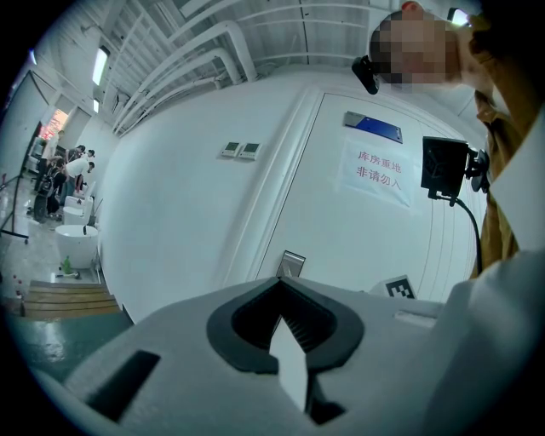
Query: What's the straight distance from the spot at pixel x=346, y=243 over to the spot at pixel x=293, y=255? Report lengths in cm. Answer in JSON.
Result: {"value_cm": 17.5}
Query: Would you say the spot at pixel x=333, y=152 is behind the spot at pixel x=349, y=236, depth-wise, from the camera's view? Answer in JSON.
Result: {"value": true}
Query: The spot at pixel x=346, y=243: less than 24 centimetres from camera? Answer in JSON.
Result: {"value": false}
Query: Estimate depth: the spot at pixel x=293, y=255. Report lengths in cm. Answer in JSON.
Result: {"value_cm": 40.3}
